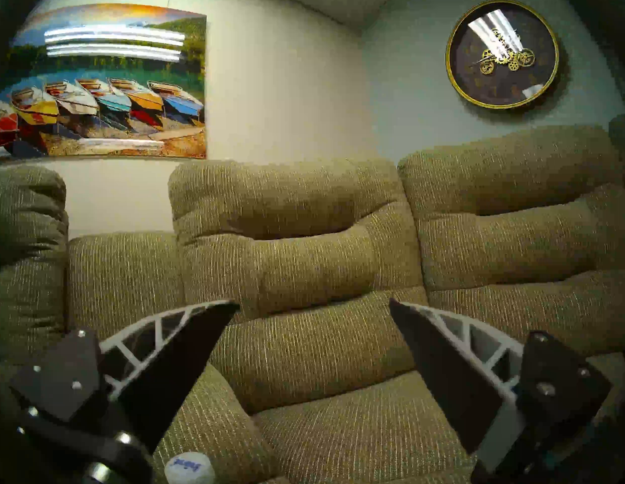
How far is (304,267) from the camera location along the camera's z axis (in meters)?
0.614

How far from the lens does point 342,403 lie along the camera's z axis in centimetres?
47.1

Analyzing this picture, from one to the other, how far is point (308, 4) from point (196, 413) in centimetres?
220.2

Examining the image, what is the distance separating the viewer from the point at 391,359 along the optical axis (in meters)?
0.566

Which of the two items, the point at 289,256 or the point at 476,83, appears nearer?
the point at 289,256

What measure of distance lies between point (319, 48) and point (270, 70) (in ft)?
1.586

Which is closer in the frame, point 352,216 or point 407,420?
point 407,420

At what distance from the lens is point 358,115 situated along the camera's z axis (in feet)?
5.211

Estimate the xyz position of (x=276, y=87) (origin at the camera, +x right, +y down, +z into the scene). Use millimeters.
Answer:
(-192, -838, 1246)

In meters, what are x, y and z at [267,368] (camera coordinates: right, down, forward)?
(-0.097, 0.278, 0.519)

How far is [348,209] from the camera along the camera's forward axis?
0.721 m

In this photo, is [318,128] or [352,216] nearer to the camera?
[352,216]

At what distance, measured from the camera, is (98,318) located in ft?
1.587

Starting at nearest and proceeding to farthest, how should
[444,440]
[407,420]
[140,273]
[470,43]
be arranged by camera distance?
1. [444,440]
2. [407,420]
3. [140,273]
4. [470,43]

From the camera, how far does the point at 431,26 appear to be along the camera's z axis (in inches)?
46.81

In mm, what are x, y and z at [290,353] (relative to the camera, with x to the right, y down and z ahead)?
(-48, 249, 536)

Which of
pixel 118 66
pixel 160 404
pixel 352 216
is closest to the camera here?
pixel 160 404

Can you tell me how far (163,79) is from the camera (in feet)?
2.997

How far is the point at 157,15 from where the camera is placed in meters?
0.867

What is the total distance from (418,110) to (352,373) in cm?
145.5

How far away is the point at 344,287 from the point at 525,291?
0.459 meters

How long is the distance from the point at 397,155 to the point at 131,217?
146.1 centimetres

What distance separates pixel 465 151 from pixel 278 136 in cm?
87.9
